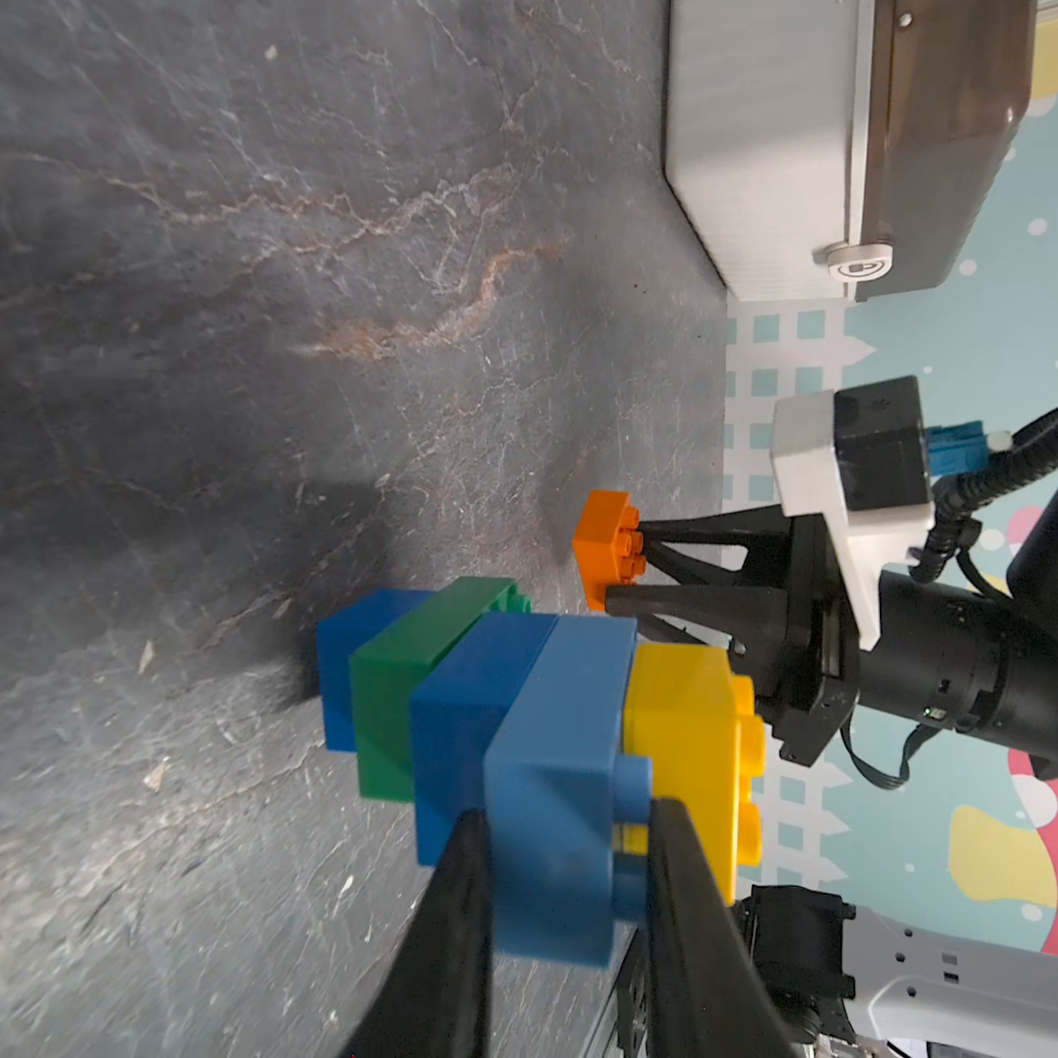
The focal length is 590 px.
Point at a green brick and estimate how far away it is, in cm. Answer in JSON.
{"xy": [403, 655], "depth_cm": 12.5}
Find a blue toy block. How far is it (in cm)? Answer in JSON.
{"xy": [461, 703], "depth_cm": 10.6}
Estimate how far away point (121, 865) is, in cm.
11.9
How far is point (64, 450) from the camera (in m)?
0.108
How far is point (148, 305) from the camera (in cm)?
12.0
